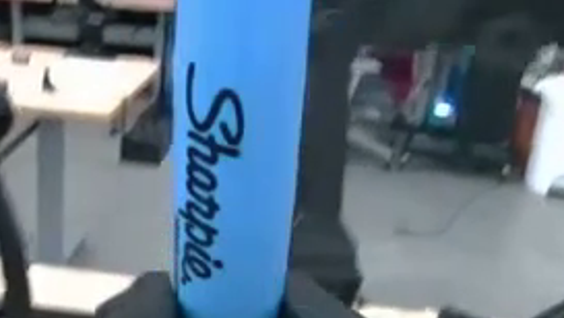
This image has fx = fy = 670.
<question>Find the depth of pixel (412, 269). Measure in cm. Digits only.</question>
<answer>292.9</answer>
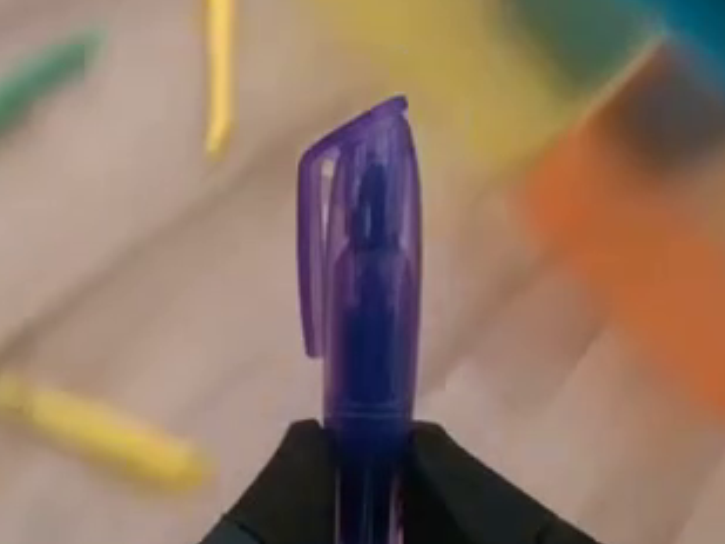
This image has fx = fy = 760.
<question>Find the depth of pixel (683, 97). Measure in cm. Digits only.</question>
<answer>45.8</answer>
